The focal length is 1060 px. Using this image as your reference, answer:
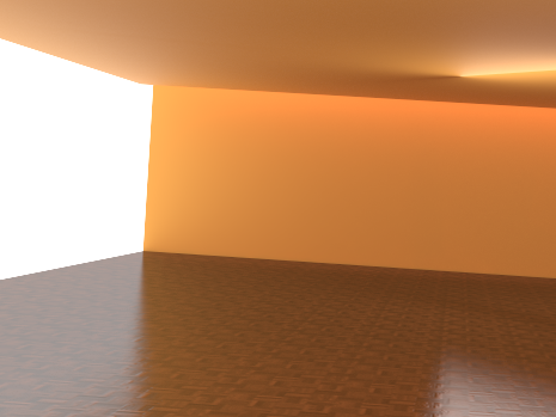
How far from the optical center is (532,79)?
7744 mm

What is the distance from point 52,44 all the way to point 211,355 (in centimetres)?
353

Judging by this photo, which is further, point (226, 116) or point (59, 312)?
point (226, 116)

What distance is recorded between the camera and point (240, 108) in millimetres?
11186

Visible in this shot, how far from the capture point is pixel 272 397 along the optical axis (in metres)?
4.23

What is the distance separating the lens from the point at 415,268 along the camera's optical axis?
430 inches

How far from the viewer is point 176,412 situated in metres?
3.90

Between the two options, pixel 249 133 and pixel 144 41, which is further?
pixel 249 133

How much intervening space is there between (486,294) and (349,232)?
2586 millimetres

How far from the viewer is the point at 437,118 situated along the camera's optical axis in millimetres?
10845

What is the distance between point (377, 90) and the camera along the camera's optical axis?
379 inches

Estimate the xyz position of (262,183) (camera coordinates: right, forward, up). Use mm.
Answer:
(-155, 11168, 263)

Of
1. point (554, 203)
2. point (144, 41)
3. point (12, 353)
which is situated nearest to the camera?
point (12, 353)

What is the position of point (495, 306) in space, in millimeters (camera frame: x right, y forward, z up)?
(1623, 7815, -735)

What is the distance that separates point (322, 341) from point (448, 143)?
5.49m

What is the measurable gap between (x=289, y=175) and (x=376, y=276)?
71.3 inches

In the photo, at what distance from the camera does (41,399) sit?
4034 mm

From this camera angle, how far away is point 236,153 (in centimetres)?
1120

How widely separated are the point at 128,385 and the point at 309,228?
6.82 m

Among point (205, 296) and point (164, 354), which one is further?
point (205, 296)

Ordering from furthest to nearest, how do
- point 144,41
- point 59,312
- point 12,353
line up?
1. point 144,41
2. point 59,312
3. point 12,353

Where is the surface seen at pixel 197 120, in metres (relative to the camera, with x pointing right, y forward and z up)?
(-0.83, 11.27, 0.93)

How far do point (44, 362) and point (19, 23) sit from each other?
273 cm
